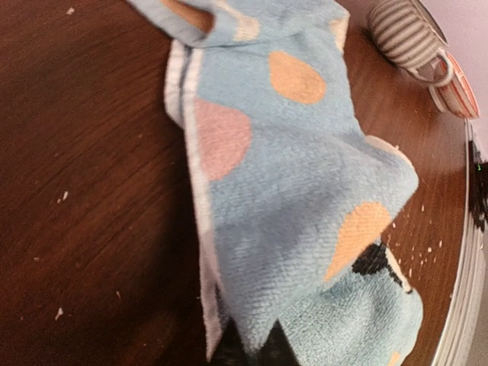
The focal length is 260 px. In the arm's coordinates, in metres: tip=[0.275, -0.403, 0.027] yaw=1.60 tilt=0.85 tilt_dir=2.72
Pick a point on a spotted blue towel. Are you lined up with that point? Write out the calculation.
Spotted blue towel: pixel (297, 191)
Where the gripper would land if lowered straight down: (236, 317)
Gap right in the image ~ 0.012 m
Gap up in the image ~ 0.053 m
Image right, in the arm's axes = (cos(yaw), sin(yaw)) = (cos(1.60), sin(1.60)) = (-0.029, 1.000)
Image up, in the arm's axes = (-sin(yaw), cos(yaw)) = (-1.000, -0.029)
Move = gap right * image right + gap up * image up = 0.012 * (-0.029, 1.000) + 0.053 * (-1.000, -0.029) = (-0.053, 0.010) m
Goal = tip + move = (0.275, -0.403) + (-0.053, 0.010) = (0.222, -0.393) m
Distance to move = sqrt((-0.053)**2 + 0.010**2) = 0.054 m
Lined up (within 0.02 m)? 0.054 >= 0.02, so no
